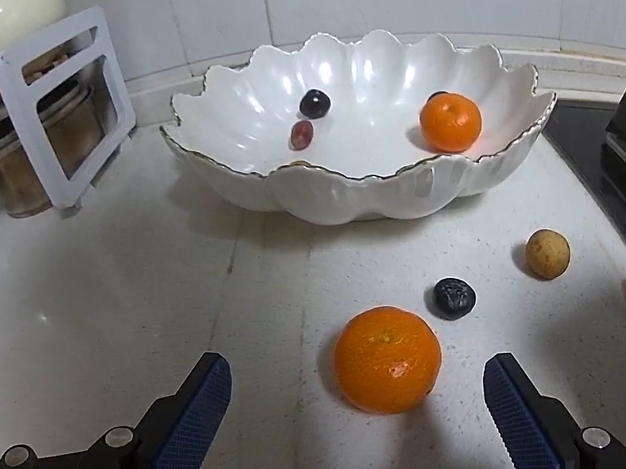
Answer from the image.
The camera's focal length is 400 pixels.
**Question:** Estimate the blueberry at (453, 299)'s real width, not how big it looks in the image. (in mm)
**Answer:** About 21 mm

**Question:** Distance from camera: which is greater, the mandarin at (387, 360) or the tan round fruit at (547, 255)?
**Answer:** The tan round fruit

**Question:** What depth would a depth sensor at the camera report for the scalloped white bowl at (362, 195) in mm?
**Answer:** About 191 mm

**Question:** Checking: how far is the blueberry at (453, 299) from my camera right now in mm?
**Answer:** About 189 mm

